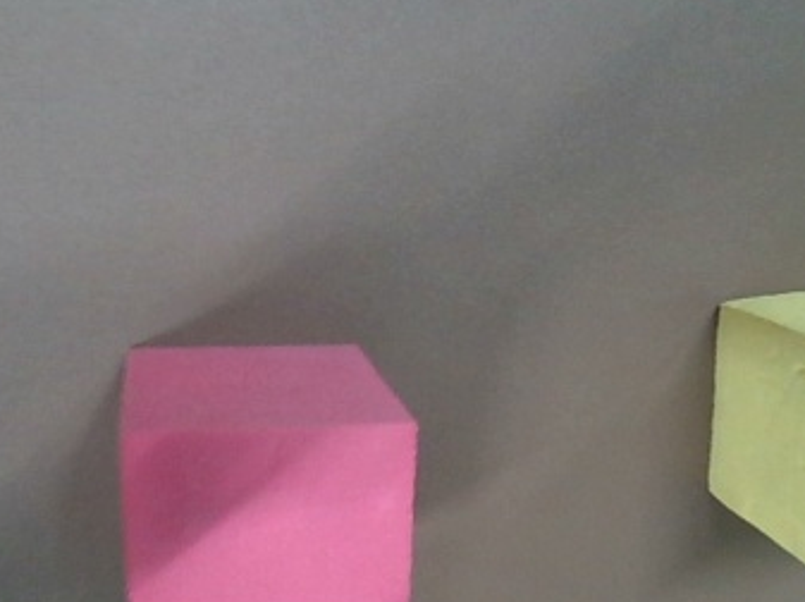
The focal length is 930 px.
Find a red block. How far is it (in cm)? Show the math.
Position in the image: (271, 514)
Edges: (123, 522), (412, 518)
Apparent size = √((412 − 123)² + (522 − 518)²) = 289 px
Real size ≈ 5.7 cm
Distance from the camera = focal length × real size ÷ apparent size = 930 × 5.7 ÷ 289 = 18.3 cm
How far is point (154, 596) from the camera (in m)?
0.181
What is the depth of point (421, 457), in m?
0.252
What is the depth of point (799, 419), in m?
0.226
